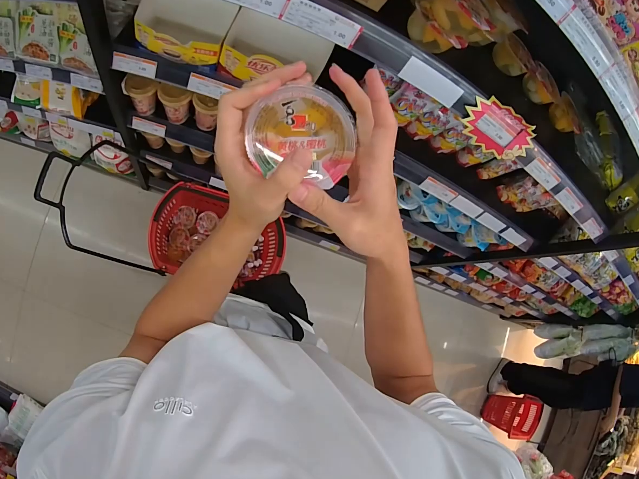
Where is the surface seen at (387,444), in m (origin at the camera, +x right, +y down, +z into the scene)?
(0.059, 0.159, 0.221)

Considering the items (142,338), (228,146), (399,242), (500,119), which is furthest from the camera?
(500,119)

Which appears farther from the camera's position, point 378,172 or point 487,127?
point 487,127

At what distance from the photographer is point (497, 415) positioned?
1772 millimetres

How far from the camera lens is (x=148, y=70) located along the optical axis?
48.9cm

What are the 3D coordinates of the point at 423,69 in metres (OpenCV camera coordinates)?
(0.147, -0.227, 0.392)

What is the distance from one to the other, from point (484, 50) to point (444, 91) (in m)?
0.192

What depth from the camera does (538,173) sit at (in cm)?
50.6

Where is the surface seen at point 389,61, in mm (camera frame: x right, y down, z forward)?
(99, -233, 387)

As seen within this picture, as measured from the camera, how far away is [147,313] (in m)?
0.350

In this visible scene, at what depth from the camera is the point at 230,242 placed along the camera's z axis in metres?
0.311

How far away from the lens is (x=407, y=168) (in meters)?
0.674

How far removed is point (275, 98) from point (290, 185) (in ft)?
0.257

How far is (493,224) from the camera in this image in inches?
30.69

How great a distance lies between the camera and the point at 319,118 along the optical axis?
0.858 ft

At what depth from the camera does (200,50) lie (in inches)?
17.86

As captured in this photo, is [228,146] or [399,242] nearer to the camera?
[228,146]

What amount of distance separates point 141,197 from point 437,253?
1256 millimetres

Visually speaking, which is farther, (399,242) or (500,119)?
(500,119)

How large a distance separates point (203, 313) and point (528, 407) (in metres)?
2.425

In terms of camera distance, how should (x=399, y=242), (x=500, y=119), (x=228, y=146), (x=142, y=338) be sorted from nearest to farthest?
(x=228, y=146), (x=399, y=242), (x=142, y=338), (x=500, y=119)

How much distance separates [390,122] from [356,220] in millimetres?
80

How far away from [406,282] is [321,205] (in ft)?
0.446
